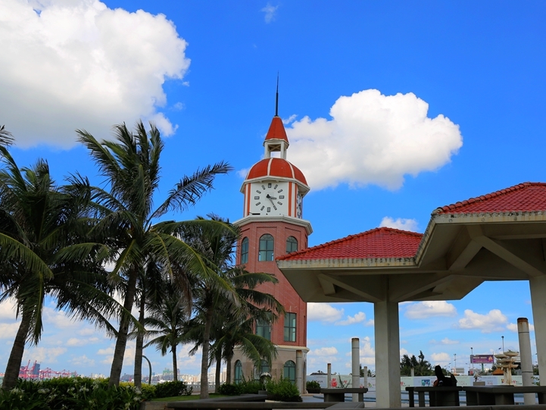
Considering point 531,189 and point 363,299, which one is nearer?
point 531,189

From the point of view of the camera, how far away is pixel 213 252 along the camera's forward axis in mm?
25499

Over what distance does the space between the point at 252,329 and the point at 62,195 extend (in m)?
16.3

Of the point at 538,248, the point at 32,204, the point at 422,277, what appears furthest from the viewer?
the point at 32,204

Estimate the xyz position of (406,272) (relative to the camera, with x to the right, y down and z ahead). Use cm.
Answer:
(327, 166, 1264)

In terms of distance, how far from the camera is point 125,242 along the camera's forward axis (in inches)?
754

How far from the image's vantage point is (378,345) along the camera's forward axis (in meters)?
13.6

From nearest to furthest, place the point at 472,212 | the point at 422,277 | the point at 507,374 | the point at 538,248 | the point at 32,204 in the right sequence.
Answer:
the point at 472,212
the point at 538,248
the point at 422,277
the point at 32,204
the point at 507,374

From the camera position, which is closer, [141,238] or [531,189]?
[531,189]

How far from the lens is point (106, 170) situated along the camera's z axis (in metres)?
19.7

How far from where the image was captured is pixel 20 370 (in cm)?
1725

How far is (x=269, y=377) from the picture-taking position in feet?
101

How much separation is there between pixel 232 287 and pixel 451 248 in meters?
9.35

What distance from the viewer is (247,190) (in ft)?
132

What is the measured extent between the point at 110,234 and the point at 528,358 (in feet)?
45.3

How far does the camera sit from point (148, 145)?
818 inches

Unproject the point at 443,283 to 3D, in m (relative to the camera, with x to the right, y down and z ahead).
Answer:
(4.49, 2.08, 13.49)

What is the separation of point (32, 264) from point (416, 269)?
10506mm

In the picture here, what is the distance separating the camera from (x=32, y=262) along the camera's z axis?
49.4 ft

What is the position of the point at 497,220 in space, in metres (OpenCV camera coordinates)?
(3.68, 0.26, 8.37)

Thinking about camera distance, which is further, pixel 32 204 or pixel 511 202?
pixel 32 204

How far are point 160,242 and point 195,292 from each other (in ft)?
22.0

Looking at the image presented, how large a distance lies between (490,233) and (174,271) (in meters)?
12.1
